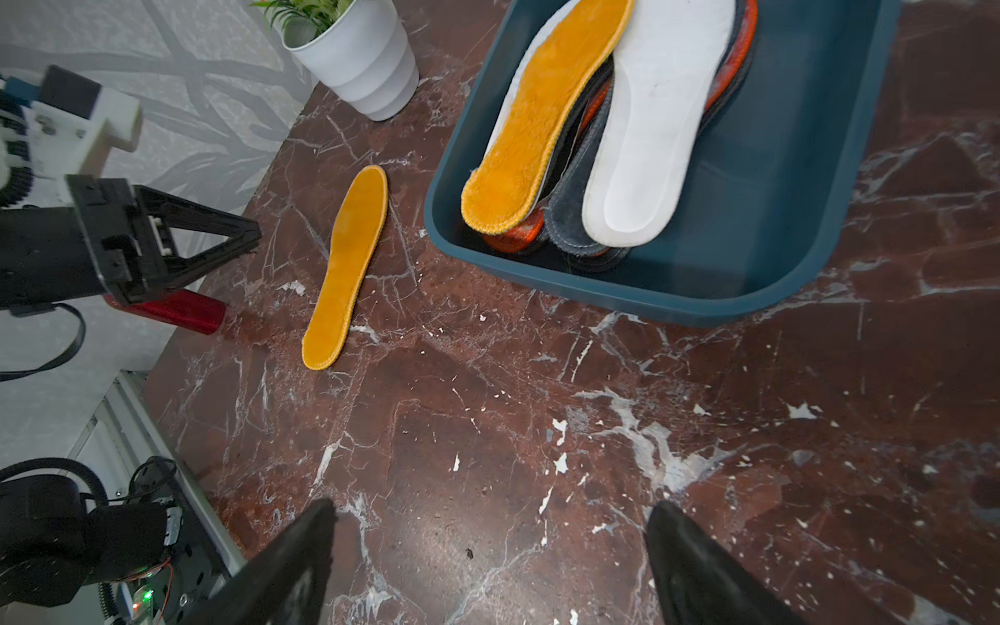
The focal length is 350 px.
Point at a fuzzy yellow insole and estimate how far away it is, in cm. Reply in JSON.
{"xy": [359, 222], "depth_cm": 41.4}
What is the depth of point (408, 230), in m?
0.382
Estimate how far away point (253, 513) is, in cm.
34.8
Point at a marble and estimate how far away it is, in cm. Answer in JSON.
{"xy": [508, 415], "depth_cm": 27.1}
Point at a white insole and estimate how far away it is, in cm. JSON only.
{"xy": [672, 46], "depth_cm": 25.3}
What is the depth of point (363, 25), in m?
0.366
